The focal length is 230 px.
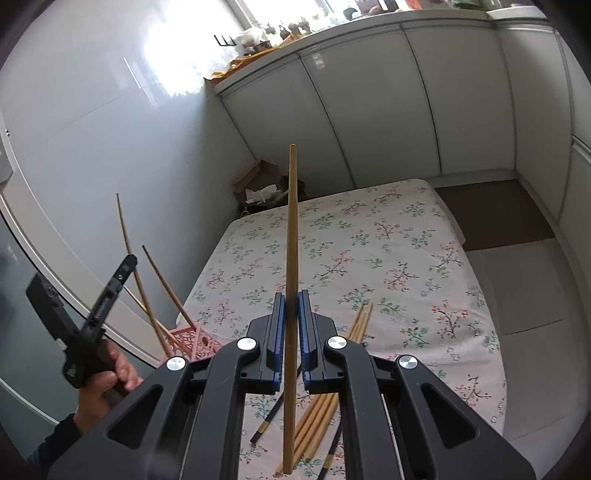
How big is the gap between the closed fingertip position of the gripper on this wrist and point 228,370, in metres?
0.069

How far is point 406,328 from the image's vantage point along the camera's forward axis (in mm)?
262

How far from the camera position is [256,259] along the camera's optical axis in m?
0.516

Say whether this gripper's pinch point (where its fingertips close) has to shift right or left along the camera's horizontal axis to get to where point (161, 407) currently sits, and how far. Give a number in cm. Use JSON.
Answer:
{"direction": "left", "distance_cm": 3.8}

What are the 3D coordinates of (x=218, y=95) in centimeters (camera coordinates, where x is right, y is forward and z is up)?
(-32.4, 80.7, 65.6)

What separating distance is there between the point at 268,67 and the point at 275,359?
0.942 m

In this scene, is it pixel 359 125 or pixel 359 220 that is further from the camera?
pixel 359 125

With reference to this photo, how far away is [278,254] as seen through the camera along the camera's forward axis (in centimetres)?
49.6

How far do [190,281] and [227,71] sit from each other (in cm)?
84.5

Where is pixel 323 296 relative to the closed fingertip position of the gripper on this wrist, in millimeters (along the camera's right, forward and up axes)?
(52, 238, -48)

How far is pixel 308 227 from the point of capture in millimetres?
515

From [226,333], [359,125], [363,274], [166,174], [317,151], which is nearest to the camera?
[363,274]

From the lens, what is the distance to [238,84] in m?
0.754

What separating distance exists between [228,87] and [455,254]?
97.3cm

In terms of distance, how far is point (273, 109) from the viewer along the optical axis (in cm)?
80.7

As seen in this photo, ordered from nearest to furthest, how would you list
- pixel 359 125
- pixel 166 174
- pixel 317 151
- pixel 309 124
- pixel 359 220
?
pixel 359 220 < pixel 166 174 < pixel 359 125 < pixel 309 124 < pixel 317 151

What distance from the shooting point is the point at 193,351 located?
0.855 feet

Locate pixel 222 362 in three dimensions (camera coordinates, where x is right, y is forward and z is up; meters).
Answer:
(-0.023, 0.067, -0.039)

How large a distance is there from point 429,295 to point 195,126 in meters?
0.875

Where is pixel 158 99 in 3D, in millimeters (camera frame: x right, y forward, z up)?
(-456, 559, 498)

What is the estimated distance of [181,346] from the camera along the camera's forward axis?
299 mm

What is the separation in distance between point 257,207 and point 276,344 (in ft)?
2.334

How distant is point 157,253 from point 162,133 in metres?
0.387

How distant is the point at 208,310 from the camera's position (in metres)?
0.458

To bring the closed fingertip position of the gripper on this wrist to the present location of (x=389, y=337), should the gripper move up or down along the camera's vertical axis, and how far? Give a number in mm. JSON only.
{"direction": "down", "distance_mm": 86}

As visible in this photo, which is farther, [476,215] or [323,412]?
[476,215]
